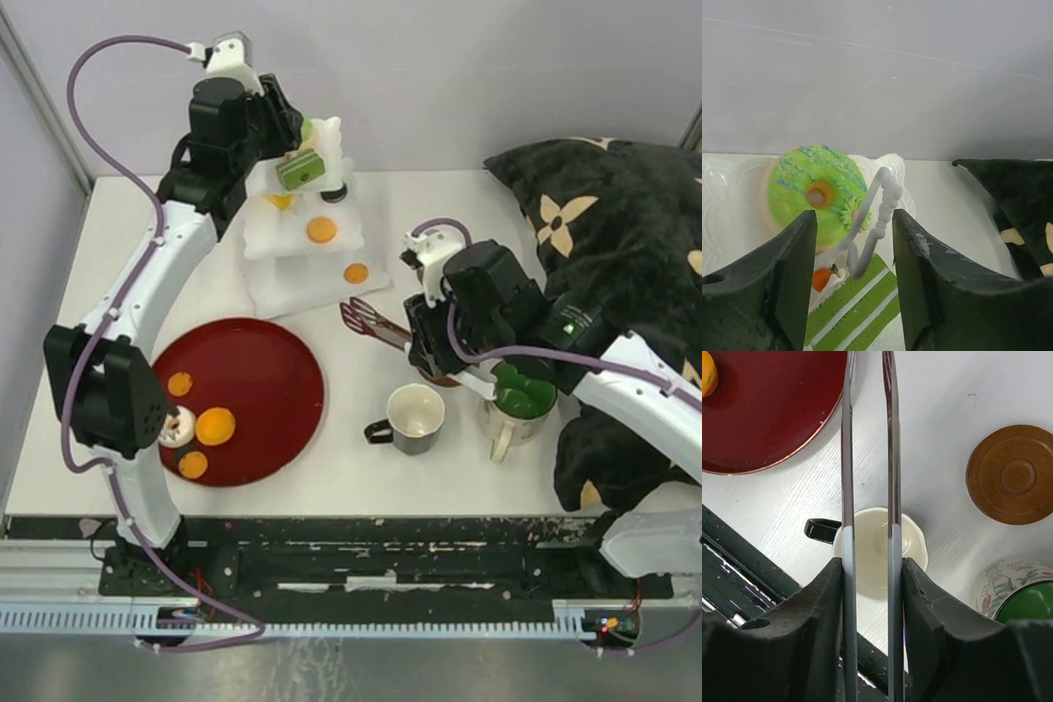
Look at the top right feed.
1. Work out how far left or right the green donut at column 811, row 190 is from the claw. Report lengths in inches. Roughly is fine.
Left: 1 inch.
2. Depth reading at the green donut at column 811, row 190 in inches? Roughly is fine.
8 inches.
3. With respect to the TCP, which is closer, the white three-tier stand at column 719, row 190 or the green striped cake at column 872, row 300?
The green striped cake.
